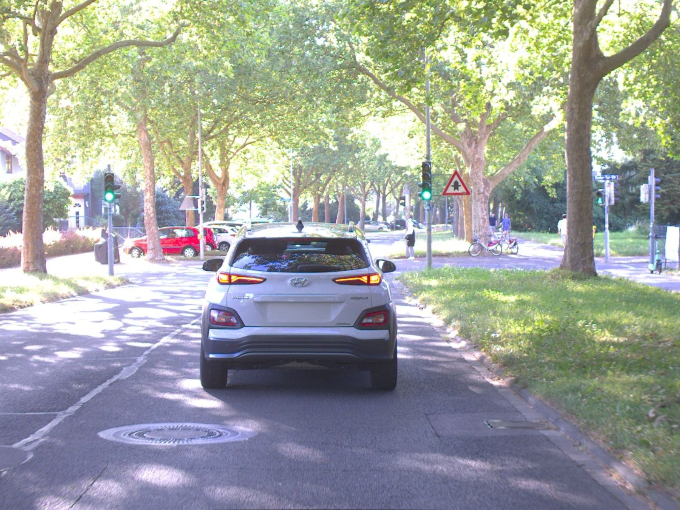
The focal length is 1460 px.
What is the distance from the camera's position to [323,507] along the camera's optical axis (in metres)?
8.05

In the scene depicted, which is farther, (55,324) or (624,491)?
(55,324)

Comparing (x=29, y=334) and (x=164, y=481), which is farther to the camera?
(x=29, y=334)

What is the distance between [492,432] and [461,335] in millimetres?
8479

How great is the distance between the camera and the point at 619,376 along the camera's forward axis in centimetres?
1302

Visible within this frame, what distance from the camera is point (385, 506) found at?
813 centimetres

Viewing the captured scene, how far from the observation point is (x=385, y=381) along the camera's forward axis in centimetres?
1310

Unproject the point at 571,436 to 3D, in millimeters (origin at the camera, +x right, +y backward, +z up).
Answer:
(1716, -10828, -1336)

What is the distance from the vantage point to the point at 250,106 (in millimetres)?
73023

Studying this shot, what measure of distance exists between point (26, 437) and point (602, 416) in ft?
13.8

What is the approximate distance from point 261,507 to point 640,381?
217 inches

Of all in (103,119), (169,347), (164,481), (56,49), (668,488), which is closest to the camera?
(668,488)

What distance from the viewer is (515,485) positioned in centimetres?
882

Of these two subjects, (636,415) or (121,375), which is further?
(121,375)

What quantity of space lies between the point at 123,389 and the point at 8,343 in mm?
5750

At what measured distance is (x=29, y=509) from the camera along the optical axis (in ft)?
26.1

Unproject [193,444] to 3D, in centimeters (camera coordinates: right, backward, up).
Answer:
(-105, -1039, -134)

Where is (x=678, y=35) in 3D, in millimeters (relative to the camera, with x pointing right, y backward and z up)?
(8434, -36462, 5432)

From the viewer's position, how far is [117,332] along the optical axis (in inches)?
818

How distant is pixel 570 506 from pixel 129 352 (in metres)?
10.3

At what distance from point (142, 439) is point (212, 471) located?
159 cm

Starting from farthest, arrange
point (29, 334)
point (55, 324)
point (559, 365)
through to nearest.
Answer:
point (55, 324)
point (29, 334)
point (559, 365)

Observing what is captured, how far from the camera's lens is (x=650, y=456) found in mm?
8990
